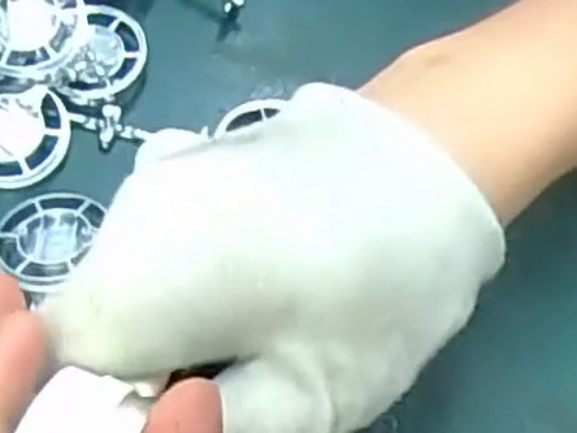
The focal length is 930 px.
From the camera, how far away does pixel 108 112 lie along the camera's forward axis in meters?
0.319

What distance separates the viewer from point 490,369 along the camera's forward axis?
30.0cm

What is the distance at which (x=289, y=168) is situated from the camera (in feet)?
0.697

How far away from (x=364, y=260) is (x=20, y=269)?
125 mm

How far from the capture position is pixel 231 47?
346 mm

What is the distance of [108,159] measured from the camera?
0.315m

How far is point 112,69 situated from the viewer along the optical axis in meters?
0.321

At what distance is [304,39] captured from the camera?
353 millimetres

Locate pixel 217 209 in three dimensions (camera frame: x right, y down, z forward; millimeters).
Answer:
(-16, -1, 209)

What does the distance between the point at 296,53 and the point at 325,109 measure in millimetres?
128

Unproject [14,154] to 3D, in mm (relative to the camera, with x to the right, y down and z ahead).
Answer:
(-90, -21, 302)

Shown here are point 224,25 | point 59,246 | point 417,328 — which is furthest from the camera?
point 224,25

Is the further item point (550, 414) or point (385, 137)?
point (550, 414)

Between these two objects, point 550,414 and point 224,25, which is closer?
point 550,414

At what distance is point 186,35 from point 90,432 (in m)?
0.204

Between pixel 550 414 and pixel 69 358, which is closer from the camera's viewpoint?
pixel 69 358

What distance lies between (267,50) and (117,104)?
6.2 cm

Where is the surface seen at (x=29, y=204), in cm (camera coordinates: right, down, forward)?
(-8.4, -0.4, 29.5)

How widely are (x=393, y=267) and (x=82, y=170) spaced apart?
0.464 feet

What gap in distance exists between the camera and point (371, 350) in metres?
0.200

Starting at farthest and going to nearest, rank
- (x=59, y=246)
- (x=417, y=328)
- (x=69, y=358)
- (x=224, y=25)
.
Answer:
(x=224, y=25) > (x=59, y=246) > (x=417, y=328) > (x=69, y=358)

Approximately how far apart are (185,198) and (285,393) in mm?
51

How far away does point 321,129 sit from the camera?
22.2 cm
